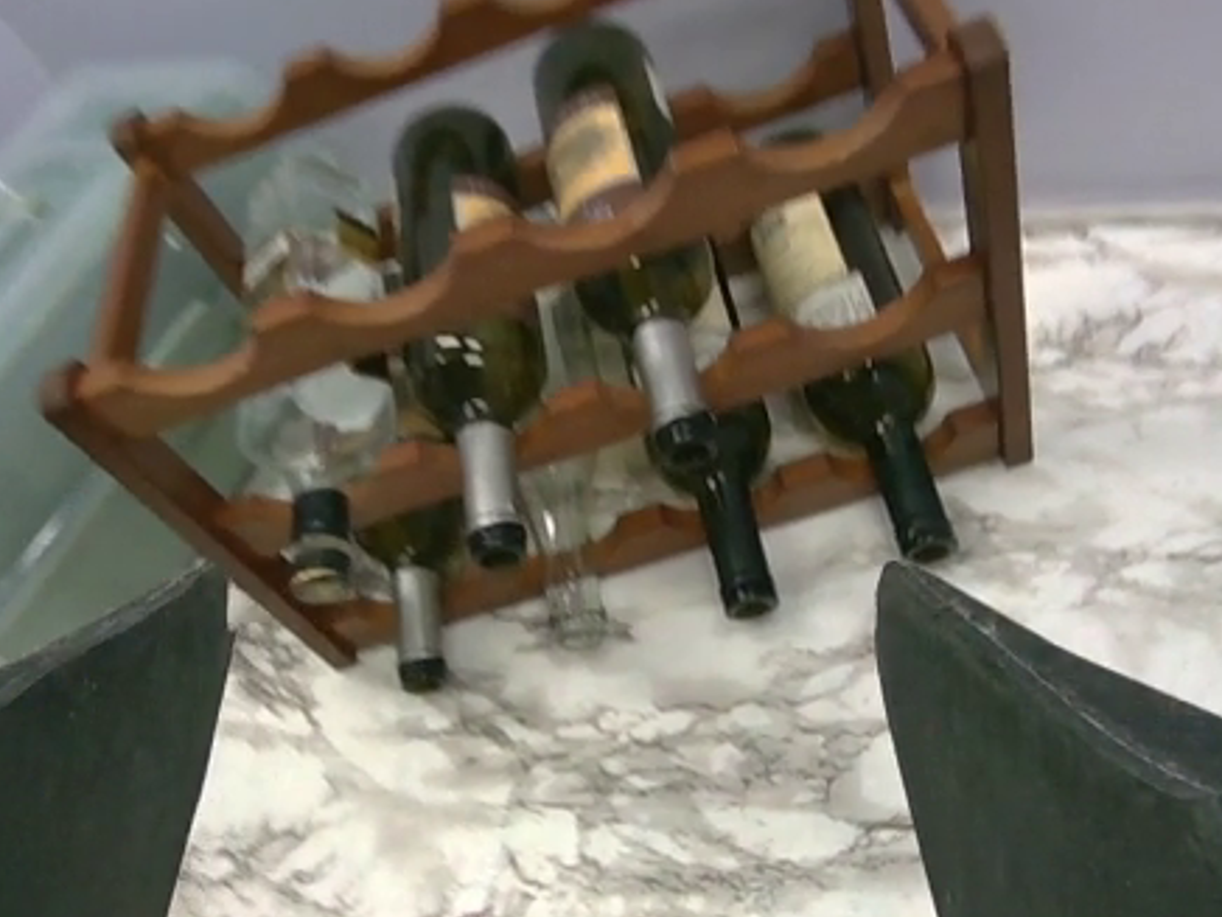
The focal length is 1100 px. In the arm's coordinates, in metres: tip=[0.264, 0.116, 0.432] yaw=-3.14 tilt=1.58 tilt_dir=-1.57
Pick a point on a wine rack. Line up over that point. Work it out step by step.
Wine rack: pixel (113, 402)
Where the gripper would land: below the picture
Offset right in the picture ≈ -0.268 m
Offset up in the picture ≈ 0.251 m
Picture right, in the arm's axes = (cos(yaw), sin(yaw)) = (cos(-3.14), sin(-3.14)) = (-1.000, -0.002)
Picture up, in the arm's axes = (-sin(yaw), cos(yaw)) = (0.002, -1.000)
Move = offset right * picture right + offset up * picture up = -0.268 * (-1.000, -0.002) + 0.251 * (0.002, -1.000) = (0.269, -0.250) m
Target = tip + move = (0.264, 0.116) + (0.269, -0.250) = (0.533, -0.134) m
Length of the move = sqrt(0.269^2 + (-0.250)^2) = 0.367 m
Lined up before the move (within 0.02 m)? 0.367 >= 0.02, so no
